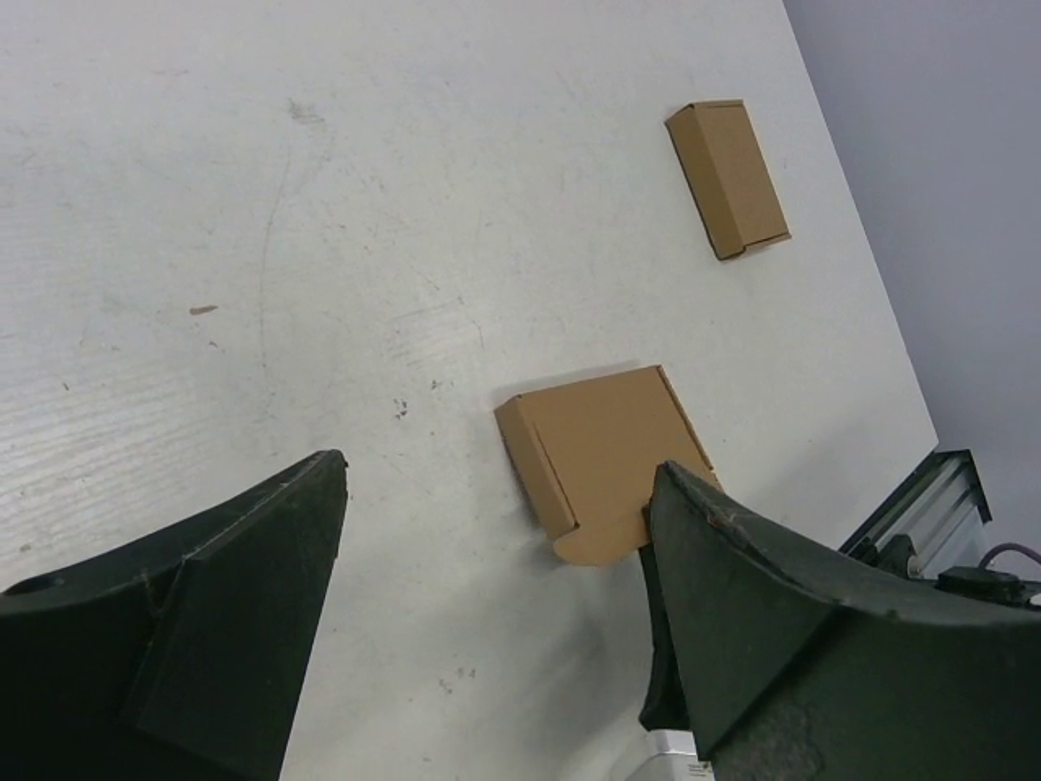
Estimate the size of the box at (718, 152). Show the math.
Physical size ≈ 12.8 cm
Edges: (701, 102), (752, 247)
Apparent size = √((752 − 701)² + (247 − 102)²) = 154 px
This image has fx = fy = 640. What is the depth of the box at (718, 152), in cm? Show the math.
Depth = focal length × physical size ÷ apparent size = 640 × 12.8 ÷ 154 = 53.2 cm
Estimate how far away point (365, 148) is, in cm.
37.3
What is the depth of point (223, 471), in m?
0.299
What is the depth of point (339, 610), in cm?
31.8
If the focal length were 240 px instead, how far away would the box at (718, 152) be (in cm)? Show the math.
Depth = focal length × physical size ÷ apparent size = 240 × 12.8 ÷ 154 = 19.9 cm
